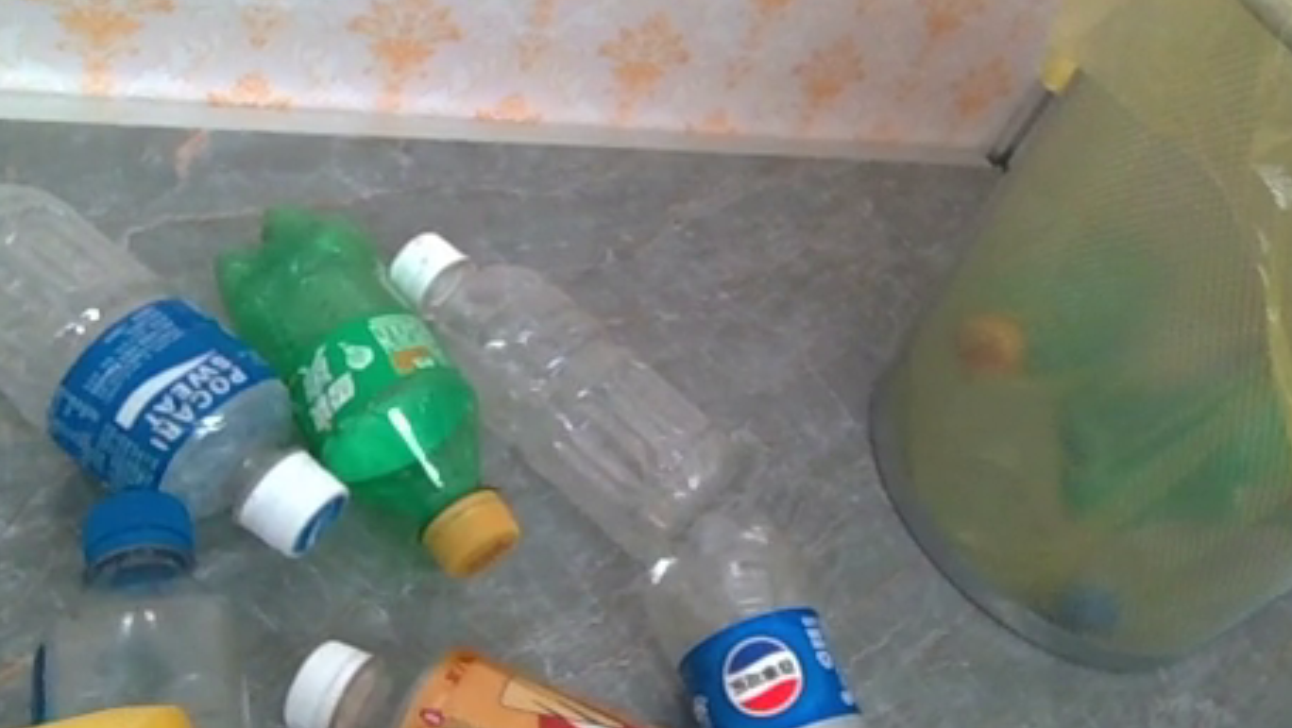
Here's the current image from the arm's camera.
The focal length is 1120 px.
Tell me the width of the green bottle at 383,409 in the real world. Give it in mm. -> Width-wise, the green bottle at 383,409 comes in at 56 mm.
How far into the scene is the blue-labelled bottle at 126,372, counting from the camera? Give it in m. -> Along the camera's viewing axis, the blue-labelled bottle at 126,372 is 0.353 m out.
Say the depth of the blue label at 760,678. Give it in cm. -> The camera sees the blue label at 760,678 at a depth of 37.9 cm.
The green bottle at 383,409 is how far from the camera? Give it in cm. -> The estimated depth of the green bottle at 383,409 from the camera is 39.4 cm.
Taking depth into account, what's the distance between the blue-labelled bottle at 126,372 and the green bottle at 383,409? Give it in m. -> The segment joining the blue-labelled bottle at 126,372 and the green bottle at 383,409 has a length of 0.082 m.
